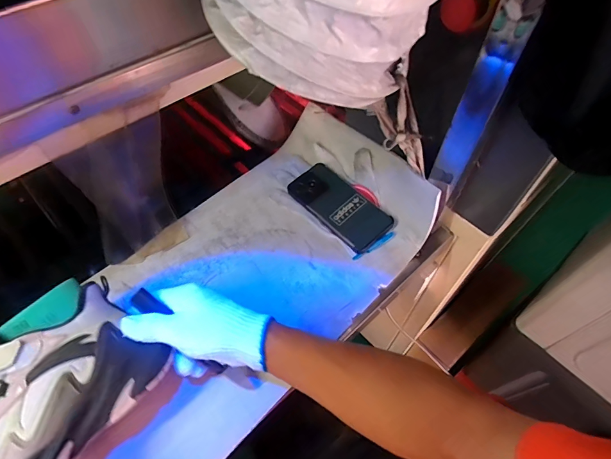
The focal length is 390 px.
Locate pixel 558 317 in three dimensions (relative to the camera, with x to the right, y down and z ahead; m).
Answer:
(0.446, 0.155, 0.668)

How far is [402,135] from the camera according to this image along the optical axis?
1.543 ft

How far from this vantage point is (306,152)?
661 millimetres

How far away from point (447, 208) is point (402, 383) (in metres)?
0.302

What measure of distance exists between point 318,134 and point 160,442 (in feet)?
1.629

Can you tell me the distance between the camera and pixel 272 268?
55.6 cm

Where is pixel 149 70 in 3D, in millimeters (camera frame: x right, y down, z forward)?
(-165, -169, 418)

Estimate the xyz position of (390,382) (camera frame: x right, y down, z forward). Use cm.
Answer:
(8.5, 15.2, 38.0)

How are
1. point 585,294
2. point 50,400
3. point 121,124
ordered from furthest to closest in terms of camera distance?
point 585,294 → point 121,124 → point 50,400

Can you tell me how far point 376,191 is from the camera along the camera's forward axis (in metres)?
0.605

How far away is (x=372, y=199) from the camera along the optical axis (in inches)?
23.76

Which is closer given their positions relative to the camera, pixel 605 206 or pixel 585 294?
pixel 585 294

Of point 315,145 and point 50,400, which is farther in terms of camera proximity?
point 315,145

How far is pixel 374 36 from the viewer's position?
1.048 feet

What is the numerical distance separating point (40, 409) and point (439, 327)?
853 mm

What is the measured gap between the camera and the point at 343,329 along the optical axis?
1.660ft

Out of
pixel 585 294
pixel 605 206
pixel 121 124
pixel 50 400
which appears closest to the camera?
pixel 50 400

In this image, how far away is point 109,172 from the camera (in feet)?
1.503

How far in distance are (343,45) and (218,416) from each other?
1.365 feet

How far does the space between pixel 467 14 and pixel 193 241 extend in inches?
17.48

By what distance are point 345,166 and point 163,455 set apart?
468mm

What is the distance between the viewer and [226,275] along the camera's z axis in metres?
0.555

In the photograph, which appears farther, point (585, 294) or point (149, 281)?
point (585, 294)
